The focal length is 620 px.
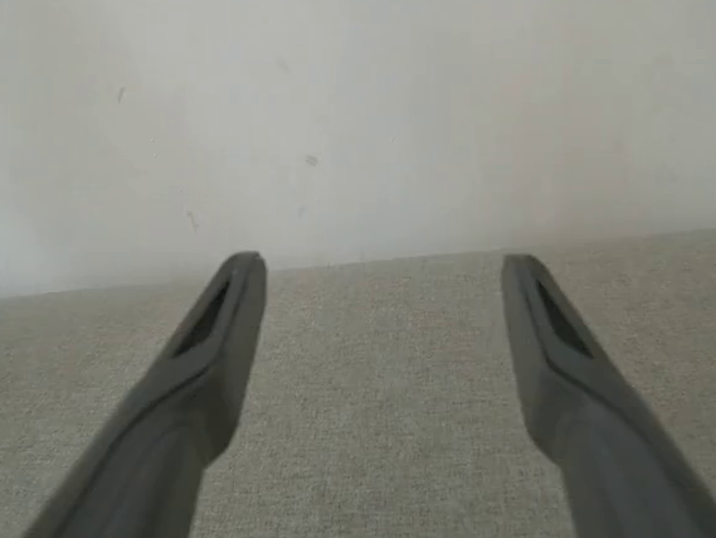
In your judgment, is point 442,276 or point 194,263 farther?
point 194,263

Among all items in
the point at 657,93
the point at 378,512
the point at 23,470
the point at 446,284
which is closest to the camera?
the point at 378,512

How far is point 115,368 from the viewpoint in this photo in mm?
374

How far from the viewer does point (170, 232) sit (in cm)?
60.4

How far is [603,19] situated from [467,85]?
0.385 ft

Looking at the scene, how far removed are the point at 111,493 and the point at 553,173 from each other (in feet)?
1.69

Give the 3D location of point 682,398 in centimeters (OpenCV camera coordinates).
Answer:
(15.1, 6.0, 29.1)

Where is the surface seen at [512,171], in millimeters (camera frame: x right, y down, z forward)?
(135, -85, 536)

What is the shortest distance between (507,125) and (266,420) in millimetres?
327

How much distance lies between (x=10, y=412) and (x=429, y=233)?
14.03 inches

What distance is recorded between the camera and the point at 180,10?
0.49m

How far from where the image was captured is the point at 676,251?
412mm

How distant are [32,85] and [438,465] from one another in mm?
478

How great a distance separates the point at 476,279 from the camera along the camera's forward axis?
41.0 centimetres

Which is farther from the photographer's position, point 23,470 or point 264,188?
point 264,188

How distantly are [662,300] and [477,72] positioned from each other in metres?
0.24

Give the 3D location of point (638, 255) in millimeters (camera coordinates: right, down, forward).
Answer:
(188, -9, 411)

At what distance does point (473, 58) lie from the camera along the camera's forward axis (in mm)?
487

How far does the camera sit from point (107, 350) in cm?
39.5

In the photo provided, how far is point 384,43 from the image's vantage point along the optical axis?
1.603ft

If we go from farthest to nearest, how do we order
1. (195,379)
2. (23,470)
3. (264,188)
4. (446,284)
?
(264,188), (446,284), (23,470), (195,379)

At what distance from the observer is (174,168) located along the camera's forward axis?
0.57 meters

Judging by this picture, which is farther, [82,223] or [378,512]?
[82,223]
